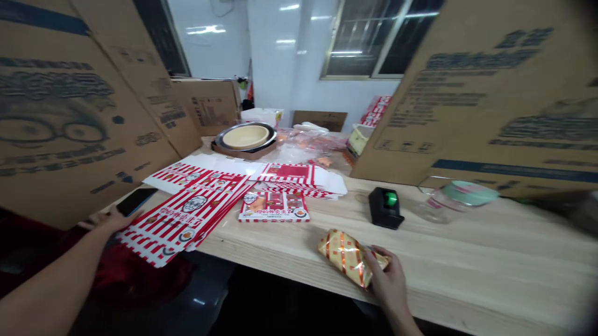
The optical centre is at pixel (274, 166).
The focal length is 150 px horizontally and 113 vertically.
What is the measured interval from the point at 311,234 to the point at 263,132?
666mm

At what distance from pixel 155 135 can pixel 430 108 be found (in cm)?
94.3

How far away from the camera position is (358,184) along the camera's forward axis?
0.603 m

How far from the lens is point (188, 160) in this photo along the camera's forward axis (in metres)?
0.737

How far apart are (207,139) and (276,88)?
132.1 centimetres

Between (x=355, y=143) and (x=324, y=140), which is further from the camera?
(x=324, y=140)

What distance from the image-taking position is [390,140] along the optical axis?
1.606ft

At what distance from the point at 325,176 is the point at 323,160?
0.229 metres

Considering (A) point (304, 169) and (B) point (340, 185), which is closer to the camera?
(B) point (340, 185)

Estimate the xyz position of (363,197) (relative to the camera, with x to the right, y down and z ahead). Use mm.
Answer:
(325, 148, 536)

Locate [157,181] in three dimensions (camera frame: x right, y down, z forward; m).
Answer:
(-0.465, 0.076, 0.585)

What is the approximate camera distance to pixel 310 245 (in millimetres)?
374

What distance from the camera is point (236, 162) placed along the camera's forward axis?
71.5 centimetres

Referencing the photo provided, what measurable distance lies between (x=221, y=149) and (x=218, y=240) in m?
0.572

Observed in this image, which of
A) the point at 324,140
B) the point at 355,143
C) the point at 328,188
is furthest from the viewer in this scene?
the point at 324,140

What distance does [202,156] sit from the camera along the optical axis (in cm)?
78.2

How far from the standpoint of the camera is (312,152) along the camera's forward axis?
0.822 m

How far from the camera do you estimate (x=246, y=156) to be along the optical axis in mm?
759

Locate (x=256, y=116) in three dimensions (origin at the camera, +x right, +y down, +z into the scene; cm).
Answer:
(-11.4, -43.4, 95.9)

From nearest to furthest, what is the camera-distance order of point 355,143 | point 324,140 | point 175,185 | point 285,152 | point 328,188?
point 328,188, point 175,185, point 355,143, point 285,152, point 324,140

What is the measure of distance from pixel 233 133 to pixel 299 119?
1462 mm

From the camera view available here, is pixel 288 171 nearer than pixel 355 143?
Yes

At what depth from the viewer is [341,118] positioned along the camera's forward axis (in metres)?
2.160
